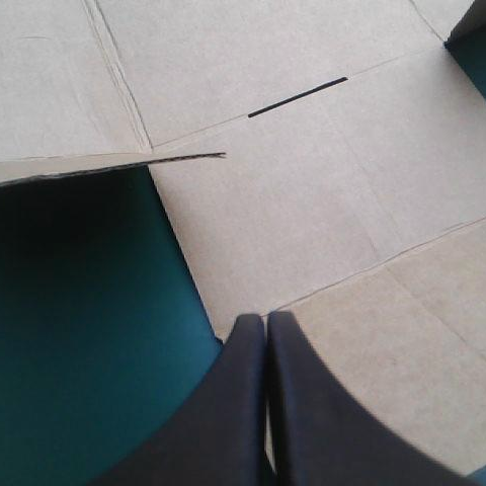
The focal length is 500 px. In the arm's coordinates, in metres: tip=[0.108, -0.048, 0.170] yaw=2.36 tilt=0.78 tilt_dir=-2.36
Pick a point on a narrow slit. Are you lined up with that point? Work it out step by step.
Narrow slit: pixel (297, 96)
Where the gripper would land if lowered vertically: (264, 389)
Gap right in the picture ≈ 0.022 m
Gap up in the picture ≈ 0.148 m
Picture right, in the arm's axes = (cos(yaw), sin(yaw)) = (cos(2.36), sin(2.36)) = (-0.710, 0.704)
Picture up, in the arm's axes = (-sin(yaw), cos(yaw)) = (-0.704, -0.710)
Move = gap right × picture right + gap up × picture up = 0.022 × (-0.710, 0.704) + 0.148 × (-0.704, -0.710) = (-0.120, -0.090) m
New position = tip + move = (0.108, -0.048) + (-0.120, -0.090) = (-0.012, -0.138) m
Distance to move = √((-0.120)² + (-0.090)²) = 0.150 m
Lined up (within 0.02 m)? 0.150 ≥ 0.02, so no
